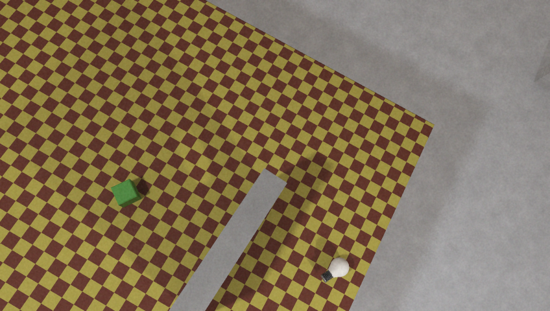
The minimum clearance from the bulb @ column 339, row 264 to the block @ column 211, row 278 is 9.9 cm.
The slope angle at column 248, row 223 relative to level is 0°.
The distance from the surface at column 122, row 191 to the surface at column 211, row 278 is 18.5 cm.
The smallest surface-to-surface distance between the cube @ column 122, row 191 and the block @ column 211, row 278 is 12.0 cm.
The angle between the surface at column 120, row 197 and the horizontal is 0°.
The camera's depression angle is 74°.
